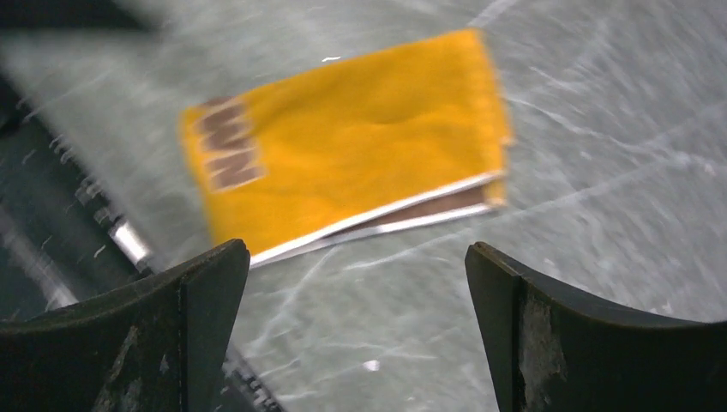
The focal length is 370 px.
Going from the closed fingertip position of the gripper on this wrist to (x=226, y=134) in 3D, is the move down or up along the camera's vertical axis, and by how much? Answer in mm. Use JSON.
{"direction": "up", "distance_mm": 72}

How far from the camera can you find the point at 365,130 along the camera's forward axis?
0.298m

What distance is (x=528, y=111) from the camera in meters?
0.346

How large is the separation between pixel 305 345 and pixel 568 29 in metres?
0.380

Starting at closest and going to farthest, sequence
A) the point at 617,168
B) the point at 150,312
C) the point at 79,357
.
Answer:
1. the point at 79,357
2. the point at 150,312
3. the point at 617,168

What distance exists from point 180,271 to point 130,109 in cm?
24.9

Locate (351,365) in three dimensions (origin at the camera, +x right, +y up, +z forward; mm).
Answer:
(-15, -130, 300)

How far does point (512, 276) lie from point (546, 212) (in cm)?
26.7

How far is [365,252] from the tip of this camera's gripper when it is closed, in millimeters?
163

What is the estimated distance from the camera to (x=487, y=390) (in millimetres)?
315

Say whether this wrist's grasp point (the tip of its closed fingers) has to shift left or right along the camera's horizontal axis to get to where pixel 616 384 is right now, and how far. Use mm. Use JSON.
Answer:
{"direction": "right", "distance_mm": 45}

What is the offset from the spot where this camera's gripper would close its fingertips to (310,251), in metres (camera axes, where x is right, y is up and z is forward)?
(-0.043, -0.020, 0.155)

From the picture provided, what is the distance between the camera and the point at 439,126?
30.6 centimetres

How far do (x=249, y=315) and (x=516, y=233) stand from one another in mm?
237

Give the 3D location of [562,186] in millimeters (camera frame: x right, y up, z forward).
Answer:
(179, 16, 344)

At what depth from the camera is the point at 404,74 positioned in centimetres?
30.3

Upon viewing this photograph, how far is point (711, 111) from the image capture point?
37.7 centimetres

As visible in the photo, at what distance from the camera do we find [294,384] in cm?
29.2

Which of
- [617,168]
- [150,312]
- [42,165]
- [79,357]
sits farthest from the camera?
[617,168]

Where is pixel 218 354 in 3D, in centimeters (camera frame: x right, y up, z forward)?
(-5.0, -4.9, 12.2)

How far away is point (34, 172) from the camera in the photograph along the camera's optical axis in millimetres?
277

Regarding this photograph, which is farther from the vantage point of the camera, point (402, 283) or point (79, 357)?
point (402, 283)

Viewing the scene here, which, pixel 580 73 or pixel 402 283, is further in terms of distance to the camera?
pixel 580 73

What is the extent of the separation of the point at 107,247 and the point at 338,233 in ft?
0.577

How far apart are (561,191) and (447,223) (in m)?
0.116

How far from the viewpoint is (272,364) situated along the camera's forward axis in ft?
0.954

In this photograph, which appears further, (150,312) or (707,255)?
(707,255)
